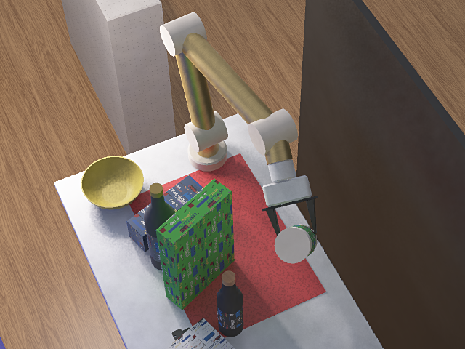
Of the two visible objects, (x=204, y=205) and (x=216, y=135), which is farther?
(x=216, y=135)

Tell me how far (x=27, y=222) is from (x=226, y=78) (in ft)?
5.131

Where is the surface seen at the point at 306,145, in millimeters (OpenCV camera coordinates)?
(218, -86, 2947)

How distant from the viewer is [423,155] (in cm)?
221.6

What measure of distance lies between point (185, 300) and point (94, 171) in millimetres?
452

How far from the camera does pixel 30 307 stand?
344.2cm

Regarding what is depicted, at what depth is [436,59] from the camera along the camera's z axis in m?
4.064

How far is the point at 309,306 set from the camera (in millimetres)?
2407

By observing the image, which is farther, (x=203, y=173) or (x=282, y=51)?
(x=282, y=51)

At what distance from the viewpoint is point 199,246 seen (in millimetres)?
2271

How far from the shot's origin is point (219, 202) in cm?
222.2

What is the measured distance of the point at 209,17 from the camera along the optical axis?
166.45 inches

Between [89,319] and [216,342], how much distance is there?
3.840 ft

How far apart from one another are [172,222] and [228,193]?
143mm

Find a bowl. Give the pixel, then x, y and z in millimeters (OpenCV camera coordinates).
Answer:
(112, 182), at (-314, 22, 2623)

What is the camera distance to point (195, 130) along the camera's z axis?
2.540m

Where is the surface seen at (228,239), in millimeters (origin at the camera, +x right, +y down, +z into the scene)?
(-9, 154, 2378)
